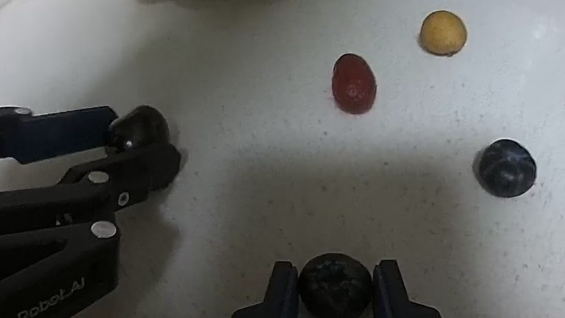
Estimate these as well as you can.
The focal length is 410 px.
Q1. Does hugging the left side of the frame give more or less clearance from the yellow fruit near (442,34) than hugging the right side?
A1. more

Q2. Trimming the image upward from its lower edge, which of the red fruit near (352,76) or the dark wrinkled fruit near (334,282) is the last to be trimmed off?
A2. the red fruit

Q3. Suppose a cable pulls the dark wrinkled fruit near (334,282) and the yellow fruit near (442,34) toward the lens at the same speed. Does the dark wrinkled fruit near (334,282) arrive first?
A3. yes

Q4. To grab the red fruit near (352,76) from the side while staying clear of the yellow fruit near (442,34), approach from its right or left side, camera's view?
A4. left

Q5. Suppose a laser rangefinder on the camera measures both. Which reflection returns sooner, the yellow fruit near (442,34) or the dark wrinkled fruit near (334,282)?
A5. the dark wrinkled fruit

